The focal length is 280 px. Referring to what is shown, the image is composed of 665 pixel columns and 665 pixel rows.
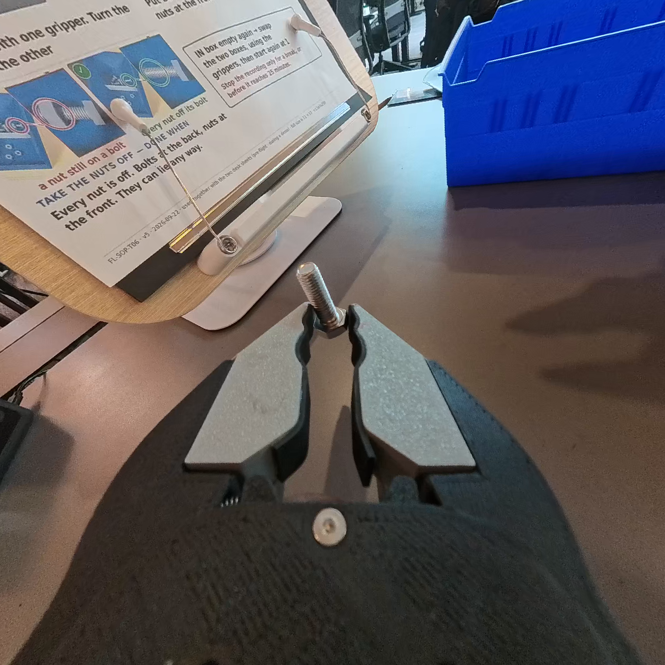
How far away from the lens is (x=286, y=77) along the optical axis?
225mm

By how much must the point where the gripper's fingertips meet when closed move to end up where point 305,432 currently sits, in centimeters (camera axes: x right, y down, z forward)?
(-0.7, 4.2, -7.5)

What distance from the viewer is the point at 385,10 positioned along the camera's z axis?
8.764 ft

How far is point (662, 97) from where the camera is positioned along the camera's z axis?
201mm

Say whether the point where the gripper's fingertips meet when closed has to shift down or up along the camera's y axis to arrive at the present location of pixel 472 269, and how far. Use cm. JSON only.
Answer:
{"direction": "up", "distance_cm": 3.7}

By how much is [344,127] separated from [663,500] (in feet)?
0.99

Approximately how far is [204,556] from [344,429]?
13.6 cm

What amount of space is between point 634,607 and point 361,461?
11.4 cm

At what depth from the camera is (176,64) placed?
17.7 cm

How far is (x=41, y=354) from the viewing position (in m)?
0.32

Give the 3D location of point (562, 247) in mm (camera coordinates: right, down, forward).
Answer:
(181, -67, 220)

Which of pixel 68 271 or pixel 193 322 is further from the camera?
pixel 193 322

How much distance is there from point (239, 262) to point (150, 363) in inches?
5.91

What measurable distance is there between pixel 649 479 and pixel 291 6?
1.315 ft

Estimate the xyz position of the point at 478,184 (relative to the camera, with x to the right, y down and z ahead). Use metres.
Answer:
(0.155, -0.158, 0.297)

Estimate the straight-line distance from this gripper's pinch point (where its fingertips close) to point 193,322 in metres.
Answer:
0.19

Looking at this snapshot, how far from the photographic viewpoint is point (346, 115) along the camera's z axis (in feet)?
0.83

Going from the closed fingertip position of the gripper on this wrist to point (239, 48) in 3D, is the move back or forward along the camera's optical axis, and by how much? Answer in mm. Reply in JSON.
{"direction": "forward", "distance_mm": 49}

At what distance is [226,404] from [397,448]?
4.8cm

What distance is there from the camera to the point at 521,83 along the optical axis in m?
0.22

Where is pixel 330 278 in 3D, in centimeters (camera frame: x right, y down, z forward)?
(-0.2, -5.2, 27.0)

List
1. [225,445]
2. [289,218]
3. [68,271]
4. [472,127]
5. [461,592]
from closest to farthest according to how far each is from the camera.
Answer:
[461,592]
[225,445]
[68,271]
[472,127]
[289,218]

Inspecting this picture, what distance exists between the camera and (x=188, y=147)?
0.580 feet

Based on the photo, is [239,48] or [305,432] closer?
[305,432]

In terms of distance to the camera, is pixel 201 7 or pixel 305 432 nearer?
pixel 305 432

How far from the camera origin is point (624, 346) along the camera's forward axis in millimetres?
163

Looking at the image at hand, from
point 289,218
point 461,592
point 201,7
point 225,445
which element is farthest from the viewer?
point 289,218
